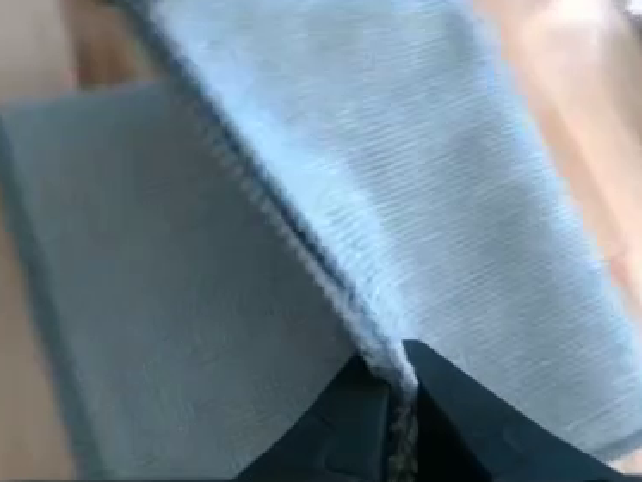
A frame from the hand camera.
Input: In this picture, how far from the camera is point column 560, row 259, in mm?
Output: 169 mm
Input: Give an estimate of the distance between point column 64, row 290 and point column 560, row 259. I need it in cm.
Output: 14.2 cm
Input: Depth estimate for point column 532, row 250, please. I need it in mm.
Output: 168 mm
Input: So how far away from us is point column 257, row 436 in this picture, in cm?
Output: 14.1 cm
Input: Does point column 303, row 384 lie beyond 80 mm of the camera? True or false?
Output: true
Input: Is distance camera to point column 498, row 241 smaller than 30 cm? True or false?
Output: true
